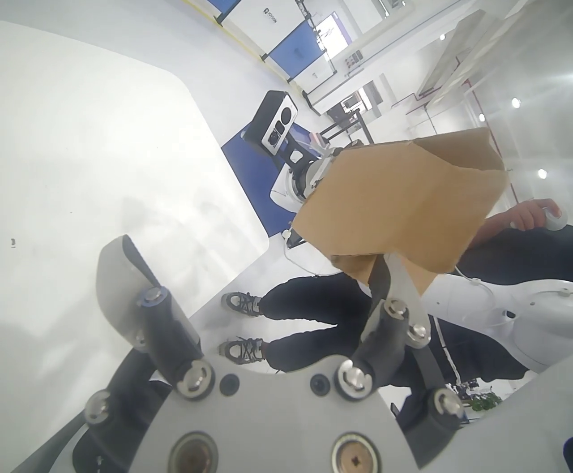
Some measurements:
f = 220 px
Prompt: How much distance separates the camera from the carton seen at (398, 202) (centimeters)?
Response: Roughly 11.4 centimeters from the viewpoint.

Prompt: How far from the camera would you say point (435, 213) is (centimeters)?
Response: 10.1 centimeters, roughly.

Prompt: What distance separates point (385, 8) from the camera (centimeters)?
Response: Point (385, 8) sits about 419.9 centimeters away.

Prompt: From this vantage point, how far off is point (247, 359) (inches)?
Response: Looks like 45.6 inches.

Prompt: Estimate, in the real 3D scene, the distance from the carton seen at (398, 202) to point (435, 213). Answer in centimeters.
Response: 1.9 centimeters or so.

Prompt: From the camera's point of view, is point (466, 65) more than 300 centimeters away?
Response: Yes.

